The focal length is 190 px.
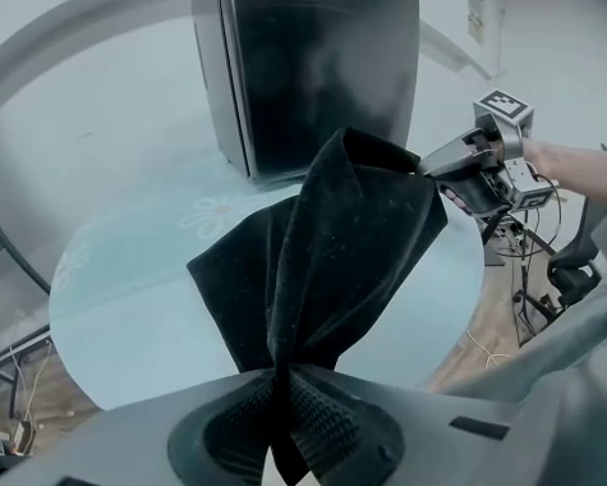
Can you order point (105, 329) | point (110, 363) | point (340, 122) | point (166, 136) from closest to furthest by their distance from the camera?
point (110, 363) → point (105, 329) → point (340, 122) → point (166, 136)

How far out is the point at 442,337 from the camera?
0.154 m

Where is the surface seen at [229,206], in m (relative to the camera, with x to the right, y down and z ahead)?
(-0.131, -0.068, 0.329)

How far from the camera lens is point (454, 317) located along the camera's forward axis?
16.9 centimetres

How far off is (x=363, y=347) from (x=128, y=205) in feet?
1.897

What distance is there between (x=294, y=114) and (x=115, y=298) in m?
0.380

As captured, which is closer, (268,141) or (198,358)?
(198,358)

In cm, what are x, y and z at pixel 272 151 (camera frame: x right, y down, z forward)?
(-4.9, -15.7, 31.5)

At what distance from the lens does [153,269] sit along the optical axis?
0.215m

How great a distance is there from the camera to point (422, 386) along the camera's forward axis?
123 mm

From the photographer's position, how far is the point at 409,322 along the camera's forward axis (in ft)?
0.544

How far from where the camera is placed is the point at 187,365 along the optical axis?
5.03 inches

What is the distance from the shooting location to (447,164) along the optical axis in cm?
21.5

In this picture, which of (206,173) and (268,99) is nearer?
(268,99)

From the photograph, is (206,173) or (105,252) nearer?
(105,252)

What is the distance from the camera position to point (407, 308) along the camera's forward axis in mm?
177

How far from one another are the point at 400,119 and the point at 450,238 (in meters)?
0.310

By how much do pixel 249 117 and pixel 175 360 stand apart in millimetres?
331

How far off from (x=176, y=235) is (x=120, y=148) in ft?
2.278

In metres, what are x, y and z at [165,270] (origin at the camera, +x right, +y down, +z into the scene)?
(-0.181, 0.032, 0.213)

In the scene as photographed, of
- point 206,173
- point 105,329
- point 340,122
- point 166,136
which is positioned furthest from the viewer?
point 166,136

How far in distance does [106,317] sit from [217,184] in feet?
1.113

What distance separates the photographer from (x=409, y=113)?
40.6 cm
